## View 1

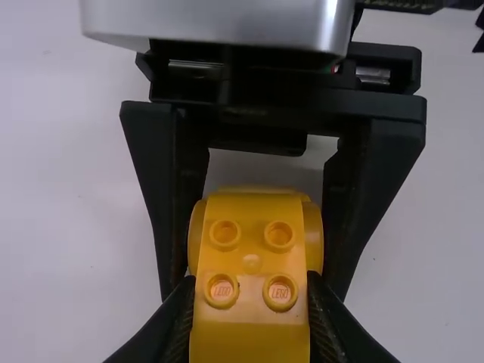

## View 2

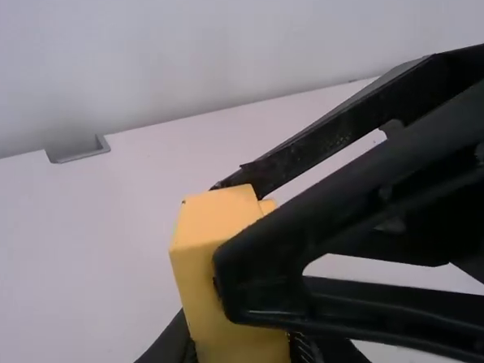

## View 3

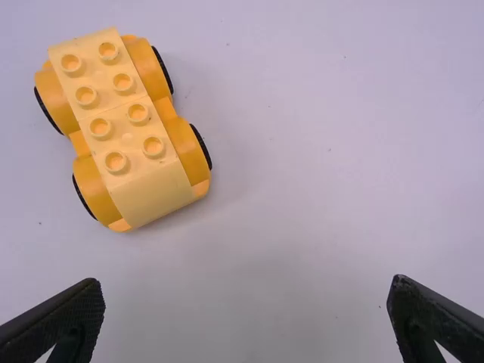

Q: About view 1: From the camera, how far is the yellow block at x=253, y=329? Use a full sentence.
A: The distance from the camera to the yellow block at x=253, y=329 is 78 mm.
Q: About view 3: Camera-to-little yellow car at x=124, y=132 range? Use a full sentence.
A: The little yellow car at x=124, y=132 appears at a camera distance of 124 mm.
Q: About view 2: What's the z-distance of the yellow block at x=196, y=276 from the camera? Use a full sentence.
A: Judging by eye, the yellow block at x=196, y=276 is 61 mm from the camera.
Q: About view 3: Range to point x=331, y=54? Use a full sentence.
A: In camera coordinates, point x=331, y=54 has a depth of 193 mm.
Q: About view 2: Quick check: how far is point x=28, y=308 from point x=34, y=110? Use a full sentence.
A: Point x=34, y=110 lies at a distance from point x=28, y=308 of about 218 mm.
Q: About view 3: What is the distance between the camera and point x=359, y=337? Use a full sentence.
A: Looking through the camera, point x=359, y=337 is about 158 mm away.
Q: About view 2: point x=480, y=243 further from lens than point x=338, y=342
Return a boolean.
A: true
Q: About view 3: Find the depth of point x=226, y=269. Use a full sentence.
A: The depth of point x=226, y=269 is 156 mm.
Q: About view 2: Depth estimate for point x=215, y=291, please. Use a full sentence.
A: Point x=215, y=291 sits 62 mm from the camera.
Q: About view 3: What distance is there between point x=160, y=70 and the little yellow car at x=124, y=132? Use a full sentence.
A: From point x=160, y=70 to the little yellow car at x=124, y=132 it is 39 mm.
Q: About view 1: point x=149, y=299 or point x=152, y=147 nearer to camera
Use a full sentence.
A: In the comparison between point x=149, y=299 and point x=152, y=147, the closer to the camera is point x=152, y=147.
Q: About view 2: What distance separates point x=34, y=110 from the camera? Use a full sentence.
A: In camera coordinates, point x=34, y=110 has a depth of 355 mm.
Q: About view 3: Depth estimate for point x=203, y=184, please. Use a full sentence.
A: Seen from the camera, point x=203, y=184 lies at a depth of 142 mm.
